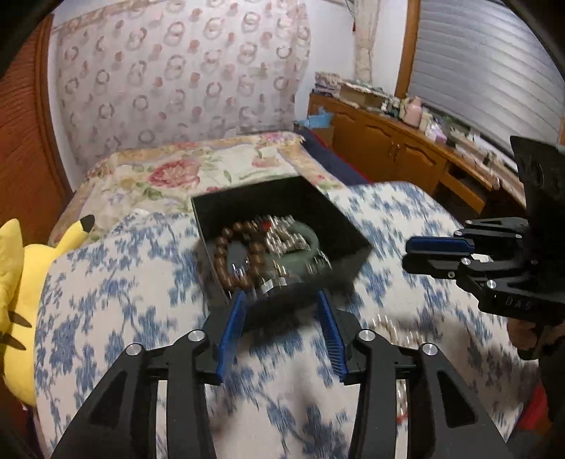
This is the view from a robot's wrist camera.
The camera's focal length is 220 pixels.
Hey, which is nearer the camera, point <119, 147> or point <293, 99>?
point <119, 147>

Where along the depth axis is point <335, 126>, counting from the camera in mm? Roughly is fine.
1691 mm

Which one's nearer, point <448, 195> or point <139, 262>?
point <139, 262>

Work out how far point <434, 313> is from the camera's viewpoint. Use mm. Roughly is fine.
190 mm

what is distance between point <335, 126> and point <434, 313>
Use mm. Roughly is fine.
1877 mm

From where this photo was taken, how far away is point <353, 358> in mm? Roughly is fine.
65 mm

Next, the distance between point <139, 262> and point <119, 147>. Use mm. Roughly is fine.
1930 mm

